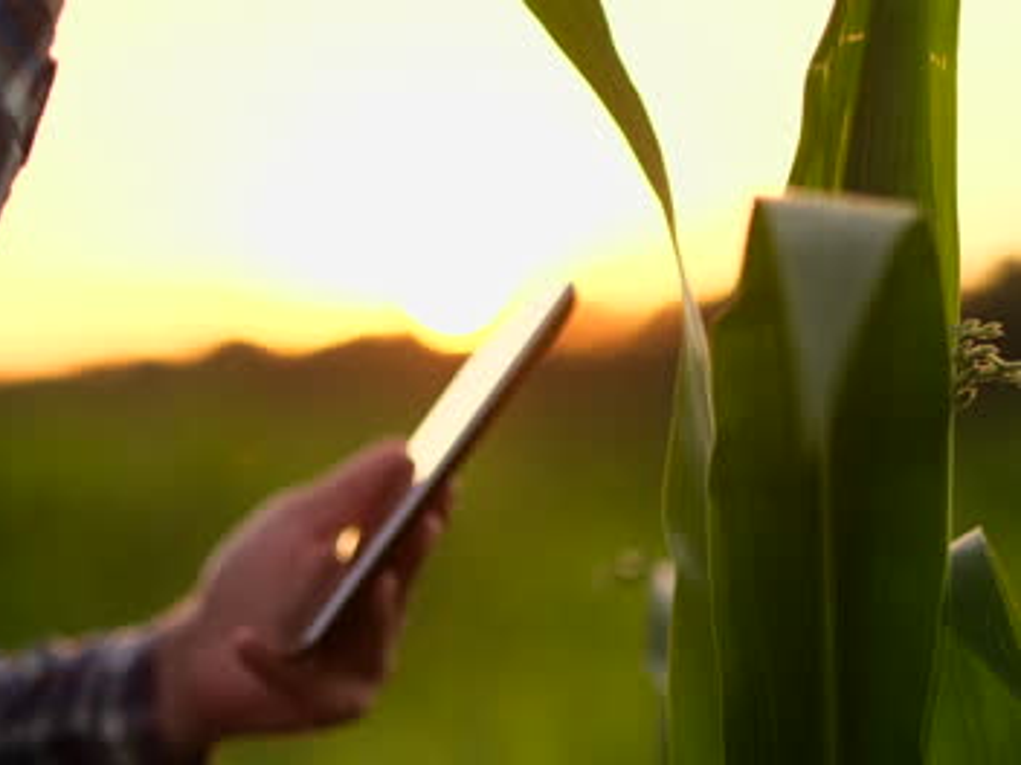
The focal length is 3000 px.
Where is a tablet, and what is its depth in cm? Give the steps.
Location: (445, 444)
Endpoints: (297, 650), (564, 285)
Size in the image = sqrt((564 - 297)**2 + (650 - 285)**2) = 452 px
Real size ~ 19.5 cm
Depth = focal length * real size / size in the image = 3000 * 19.5 / 452 = 129.4 cm
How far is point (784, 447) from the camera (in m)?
0.968
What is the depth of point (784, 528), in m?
0.988
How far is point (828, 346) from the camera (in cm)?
93.1
